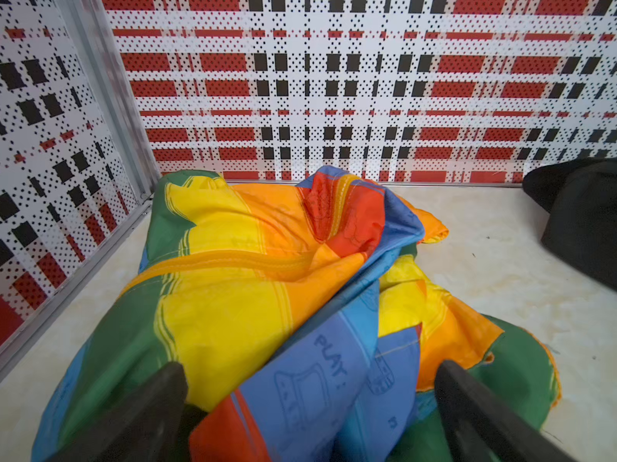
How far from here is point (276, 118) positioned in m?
0.44

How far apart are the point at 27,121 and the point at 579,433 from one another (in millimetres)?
570

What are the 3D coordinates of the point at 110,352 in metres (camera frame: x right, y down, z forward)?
(-0.092, 0.052, 0.121)

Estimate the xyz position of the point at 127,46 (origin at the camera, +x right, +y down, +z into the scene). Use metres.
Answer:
(-0.263, -0.252, 0.376)

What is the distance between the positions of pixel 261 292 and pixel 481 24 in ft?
1.54

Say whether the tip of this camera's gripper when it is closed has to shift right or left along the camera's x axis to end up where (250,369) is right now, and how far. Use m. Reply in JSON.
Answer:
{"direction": "left", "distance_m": 0.027}

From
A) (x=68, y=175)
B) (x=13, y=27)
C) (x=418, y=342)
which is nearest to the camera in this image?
(x=418, y=342)

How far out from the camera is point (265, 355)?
0.408 ft

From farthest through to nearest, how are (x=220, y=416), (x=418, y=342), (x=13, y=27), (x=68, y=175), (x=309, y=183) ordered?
(x=68, y=175) → (x=13, y=27) → (x=309, y=183) → (x=418, y=342) → (x=220, y=416)

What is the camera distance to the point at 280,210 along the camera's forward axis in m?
0.23

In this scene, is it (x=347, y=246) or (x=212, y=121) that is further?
(x=212, y=121)

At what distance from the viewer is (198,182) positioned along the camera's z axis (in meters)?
0.24

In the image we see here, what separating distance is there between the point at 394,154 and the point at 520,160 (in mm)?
241

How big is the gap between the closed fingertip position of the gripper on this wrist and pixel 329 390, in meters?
0.02

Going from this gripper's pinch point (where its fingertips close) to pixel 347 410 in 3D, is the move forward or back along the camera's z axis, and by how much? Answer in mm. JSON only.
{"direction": "forward", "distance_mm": 22}

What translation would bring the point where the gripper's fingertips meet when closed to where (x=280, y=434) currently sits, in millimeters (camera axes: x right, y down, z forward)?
(-10, 18, -1)

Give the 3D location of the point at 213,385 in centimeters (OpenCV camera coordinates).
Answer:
(-4.3, 6.6, 11.9)

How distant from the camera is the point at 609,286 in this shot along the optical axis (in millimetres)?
272

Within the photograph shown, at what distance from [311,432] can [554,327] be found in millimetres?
263

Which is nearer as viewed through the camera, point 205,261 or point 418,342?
point 418,342

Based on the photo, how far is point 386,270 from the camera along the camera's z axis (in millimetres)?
185

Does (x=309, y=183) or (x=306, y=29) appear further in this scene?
(x=306, y=29)

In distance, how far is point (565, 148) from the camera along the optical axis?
47.2cm

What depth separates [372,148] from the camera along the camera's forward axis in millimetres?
474

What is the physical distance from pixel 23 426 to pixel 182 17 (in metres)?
0.44

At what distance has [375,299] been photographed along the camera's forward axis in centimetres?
14.5

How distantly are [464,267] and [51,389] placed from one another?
393 millimetres
